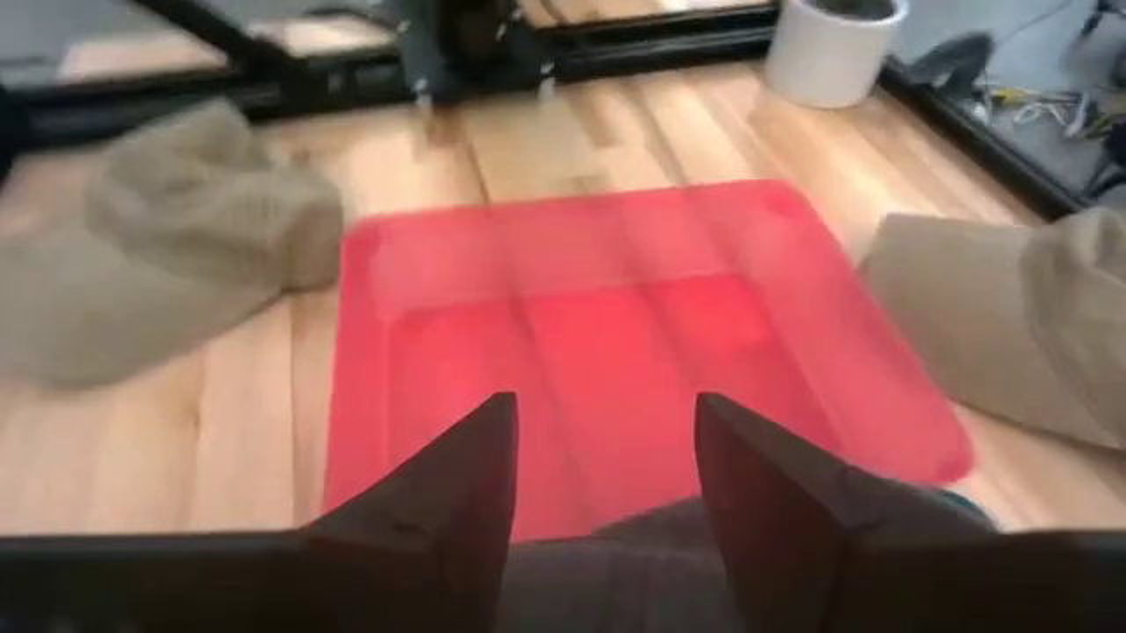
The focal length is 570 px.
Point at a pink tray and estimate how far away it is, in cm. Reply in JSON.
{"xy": [607, 305], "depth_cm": 35.3}
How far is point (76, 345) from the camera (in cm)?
29.9
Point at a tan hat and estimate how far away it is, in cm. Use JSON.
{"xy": [204, 234], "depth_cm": 31.6}
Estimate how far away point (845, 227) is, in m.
0.41
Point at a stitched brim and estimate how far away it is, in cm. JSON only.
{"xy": [102, 315], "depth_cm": 30.5}
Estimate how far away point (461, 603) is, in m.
0.07
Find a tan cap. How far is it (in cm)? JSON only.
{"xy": [1003, 296], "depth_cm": 31.1}
